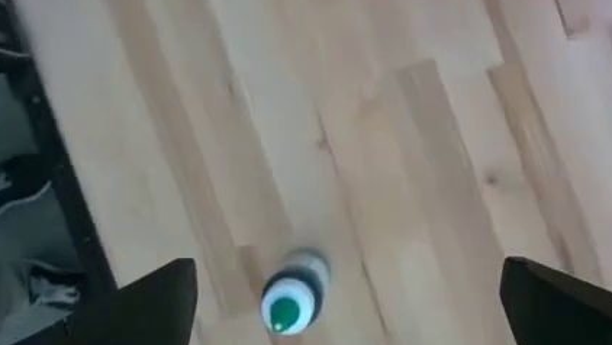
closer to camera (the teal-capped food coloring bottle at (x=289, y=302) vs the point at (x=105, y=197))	The teal-capped food coloring bottle at (x=289, y=302).
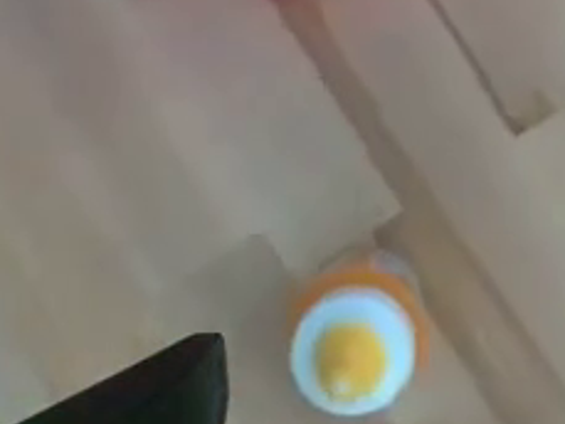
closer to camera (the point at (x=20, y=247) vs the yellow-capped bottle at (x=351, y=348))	The yellow-capped bottle at (x=351, y=348).
